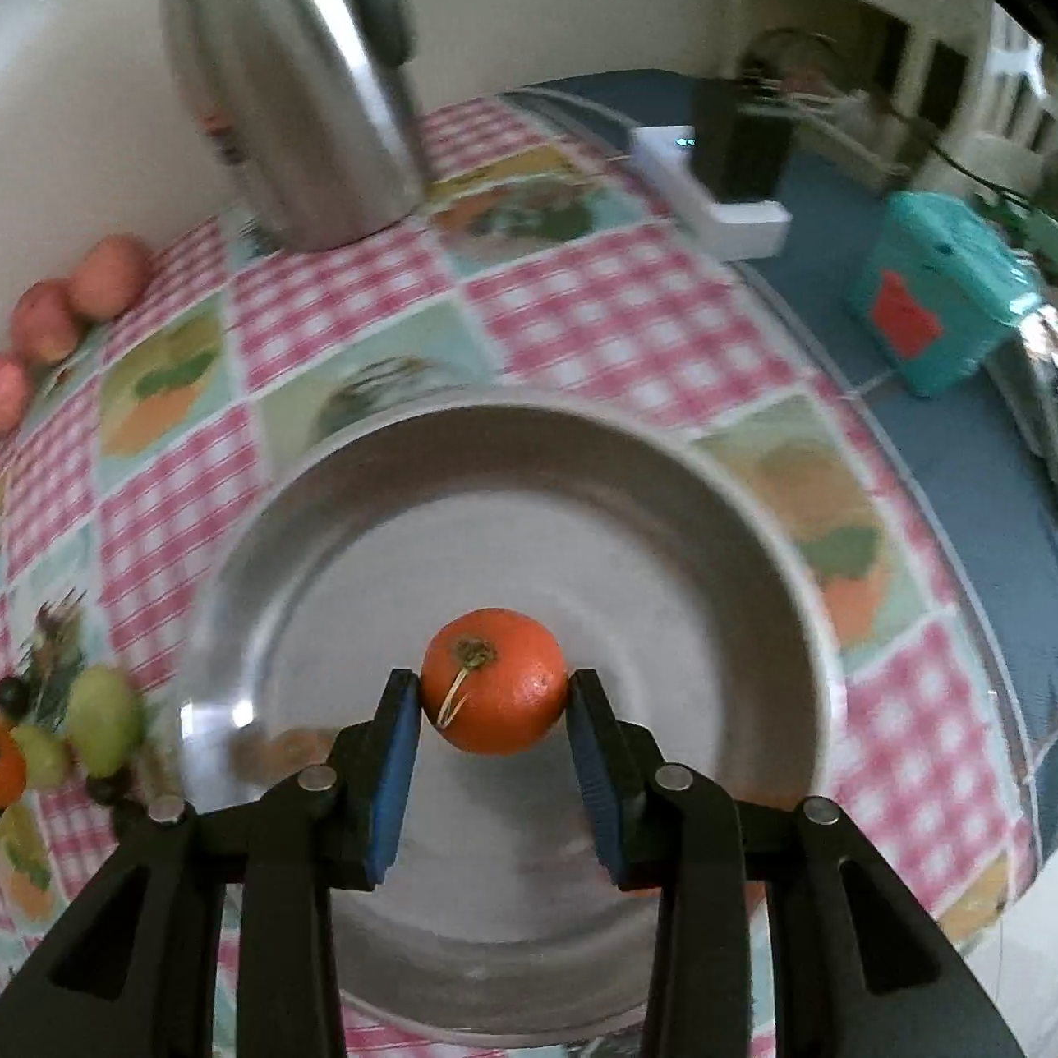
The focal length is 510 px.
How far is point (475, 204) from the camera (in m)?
0.257
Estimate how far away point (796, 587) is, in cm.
14.0
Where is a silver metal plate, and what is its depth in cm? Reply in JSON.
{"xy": [556, 511], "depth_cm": 19.1}
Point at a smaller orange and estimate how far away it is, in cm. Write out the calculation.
Position in the image: (492, 670)
Edge pixels: (420, 681), (566, 681)
Apparent size = 566 - 420 = 146 px
Real size ~ 3.5 cm
Distance = focal length * real size / apparent size = 510 * 3.5 / 146 = 12.2 cm
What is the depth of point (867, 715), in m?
0.151
